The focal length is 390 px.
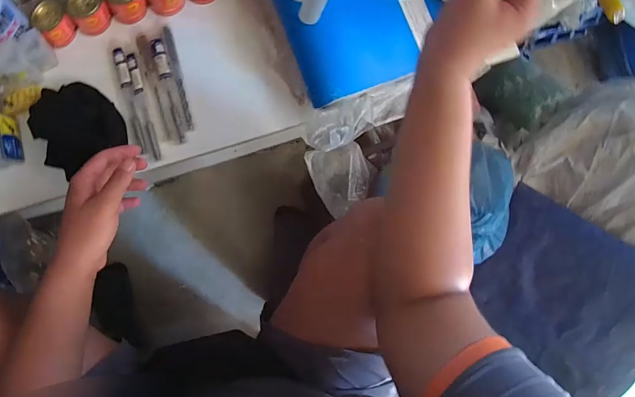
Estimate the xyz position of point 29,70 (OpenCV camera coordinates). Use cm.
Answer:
(-37.7, -15.9, 38.0)

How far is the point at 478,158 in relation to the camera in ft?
2.388

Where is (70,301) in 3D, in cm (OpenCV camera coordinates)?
(-23.5, 11.3, 31.5)

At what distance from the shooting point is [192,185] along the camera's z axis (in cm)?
83.0

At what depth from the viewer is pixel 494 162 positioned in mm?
712

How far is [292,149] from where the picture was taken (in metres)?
0.931

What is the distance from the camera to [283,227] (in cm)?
89.3

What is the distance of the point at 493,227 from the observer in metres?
0.679

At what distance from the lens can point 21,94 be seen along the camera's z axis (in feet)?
1.289

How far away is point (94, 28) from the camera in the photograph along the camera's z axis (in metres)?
0.430

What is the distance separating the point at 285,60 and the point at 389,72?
14.8cm

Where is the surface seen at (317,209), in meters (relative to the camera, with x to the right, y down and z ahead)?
(-0.001, 0.026, 0.934)

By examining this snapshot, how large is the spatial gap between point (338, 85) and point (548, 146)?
59.1cm

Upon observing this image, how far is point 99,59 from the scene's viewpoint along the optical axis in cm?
44.4
